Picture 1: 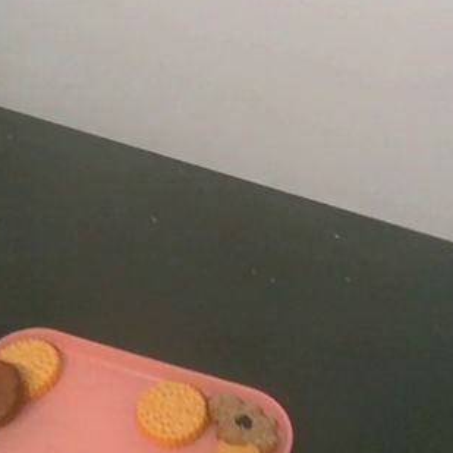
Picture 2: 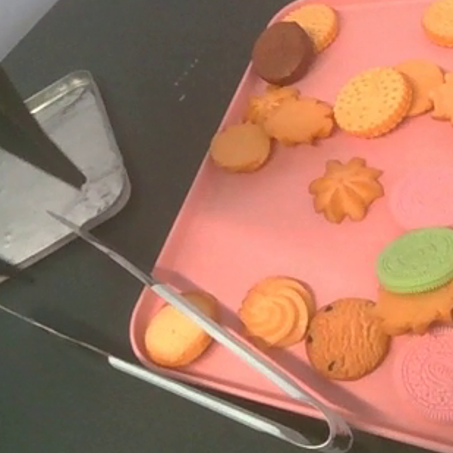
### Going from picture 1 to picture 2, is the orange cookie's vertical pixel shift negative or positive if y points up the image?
positive

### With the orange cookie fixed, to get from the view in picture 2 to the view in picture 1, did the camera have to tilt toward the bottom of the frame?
no

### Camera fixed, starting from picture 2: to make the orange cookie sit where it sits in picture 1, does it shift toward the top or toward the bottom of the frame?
toward the bottom

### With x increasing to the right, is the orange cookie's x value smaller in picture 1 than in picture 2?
yes

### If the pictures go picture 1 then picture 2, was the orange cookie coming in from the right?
no

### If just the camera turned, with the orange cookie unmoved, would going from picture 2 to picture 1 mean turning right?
yes

